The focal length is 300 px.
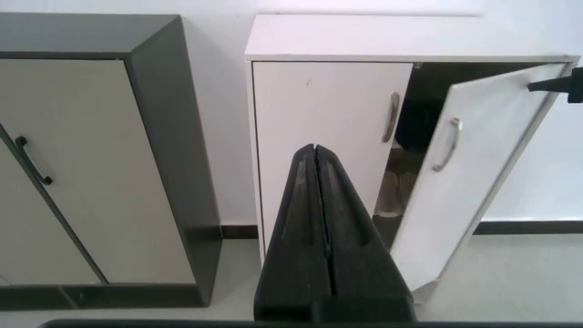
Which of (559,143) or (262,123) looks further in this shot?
(559,143)

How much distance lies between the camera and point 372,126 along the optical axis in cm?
56.0

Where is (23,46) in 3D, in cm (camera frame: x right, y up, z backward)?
(-42.5, 19.1, -49.5)

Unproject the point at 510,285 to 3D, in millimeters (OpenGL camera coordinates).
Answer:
(777, -419, -1065)

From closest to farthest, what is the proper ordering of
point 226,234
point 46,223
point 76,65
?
point 76,65 → point 46,223 → point 226,234

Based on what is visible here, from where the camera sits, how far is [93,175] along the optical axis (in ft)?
2.045

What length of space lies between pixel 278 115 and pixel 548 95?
1.568 ft

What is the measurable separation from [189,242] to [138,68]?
0.457 m

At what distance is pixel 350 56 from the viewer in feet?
1.567

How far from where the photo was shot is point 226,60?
0.782 meters

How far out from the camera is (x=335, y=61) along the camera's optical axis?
484 millimetres

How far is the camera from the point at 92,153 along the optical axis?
1.931 feet

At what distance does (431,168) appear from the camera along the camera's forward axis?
55.9cm

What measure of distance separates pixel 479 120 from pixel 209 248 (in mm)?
839

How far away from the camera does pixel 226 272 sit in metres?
1.101

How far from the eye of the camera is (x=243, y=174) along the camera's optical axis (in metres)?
1.025

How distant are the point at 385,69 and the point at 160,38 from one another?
1.401 ft

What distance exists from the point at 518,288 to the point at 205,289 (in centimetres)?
106.8

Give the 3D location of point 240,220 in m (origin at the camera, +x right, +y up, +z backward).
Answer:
(-0.187, -0.209, -1.172)

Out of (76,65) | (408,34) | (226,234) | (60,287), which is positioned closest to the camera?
(76,65)

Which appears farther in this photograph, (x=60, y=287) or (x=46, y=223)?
(x=60, y=287)

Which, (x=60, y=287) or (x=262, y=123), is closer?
(x=262, y=123)

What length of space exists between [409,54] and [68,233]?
0.841 m
